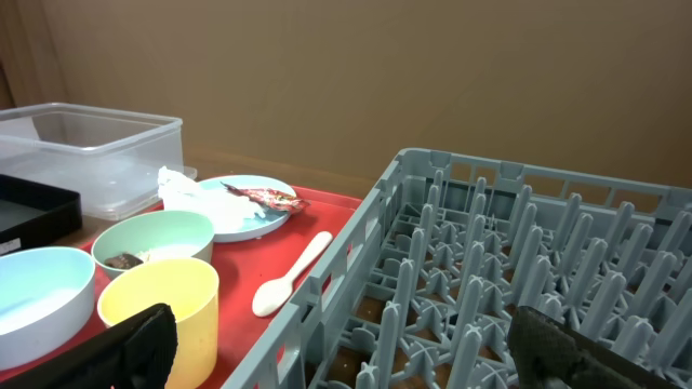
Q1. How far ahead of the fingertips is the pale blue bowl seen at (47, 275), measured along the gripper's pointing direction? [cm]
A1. 20.5 cm

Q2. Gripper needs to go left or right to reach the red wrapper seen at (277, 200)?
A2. left

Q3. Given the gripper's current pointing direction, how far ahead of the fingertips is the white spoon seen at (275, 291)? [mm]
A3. 216 mm

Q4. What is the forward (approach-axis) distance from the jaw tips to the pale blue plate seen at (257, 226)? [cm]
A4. 34.1 cm

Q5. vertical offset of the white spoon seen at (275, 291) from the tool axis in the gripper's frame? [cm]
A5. 17.1 cm down

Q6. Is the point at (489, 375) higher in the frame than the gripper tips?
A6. no

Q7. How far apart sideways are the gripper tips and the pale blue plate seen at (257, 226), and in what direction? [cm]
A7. 11.7 cm left

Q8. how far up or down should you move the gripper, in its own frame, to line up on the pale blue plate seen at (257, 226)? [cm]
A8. 16.6 cm down

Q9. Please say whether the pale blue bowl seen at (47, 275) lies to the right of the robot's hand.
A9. no

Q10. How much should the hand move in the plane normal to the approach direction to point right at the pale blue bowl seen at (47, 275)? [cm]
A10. 29.4 cm left and 14.5 cm down

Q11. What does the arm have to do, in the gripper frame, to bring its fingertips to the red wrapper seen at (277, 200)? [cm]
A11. 9.6 cm left, 14.6 cm down and 38.1 cm forward

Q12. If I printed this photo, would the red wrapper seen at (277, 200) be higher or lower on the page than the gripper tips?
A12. higher

